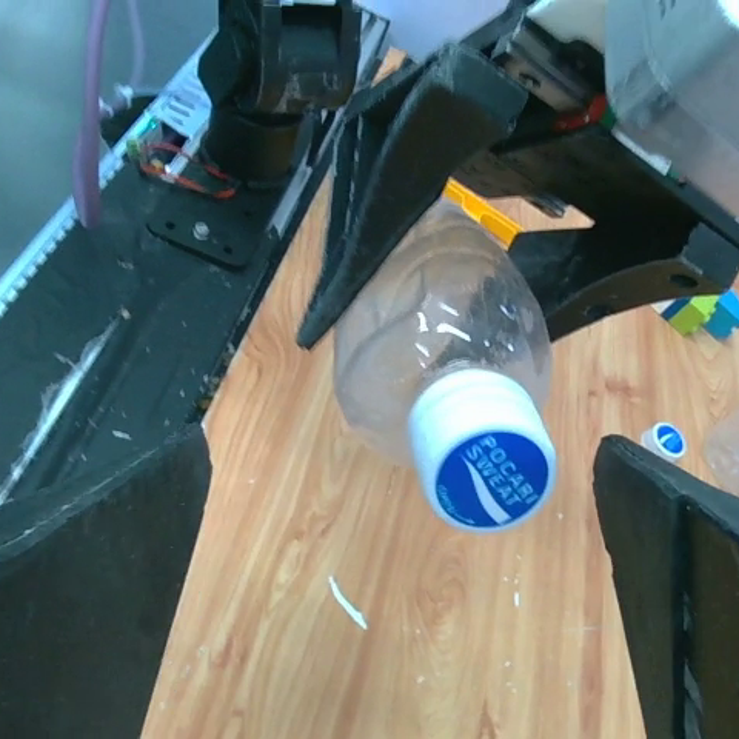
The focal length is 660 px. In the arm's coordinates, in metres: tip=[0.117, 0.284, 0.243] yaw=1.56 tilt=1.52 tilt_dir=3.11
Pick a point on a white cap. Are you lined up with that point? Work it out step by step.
White cap: pixel (479, 439)
Spot straight below the gripper: (399, 445)
Gap right in the picture: about 0.010 m
Gap up in the picture: about -0.006 m
Picture right, in the arm's axes = (cos(yaw), sin(yaw)) = (cos(1.56), sin(1.56)) = (0.011, 1.000)
Picture up, in the arm's axes = (-sin(yaw), cos(yaw)) = (-1.000, 0.011)
Move = gap right * picture right + gap up * picture up = 0.010 * (0.011, 1.000) + (-0.006) * (-1.000, 0.011) = (0.006, 0.010) m
Target = tip + move = (0.117, 0.284) + (0.006, 0.010) = (0.123, 0.294) m
Length of the move = sqrt(0.006^2 + 0.010^2) = 0.012 m
Lined up (within 0.02 m)? 0.012 < 0.02, so yes
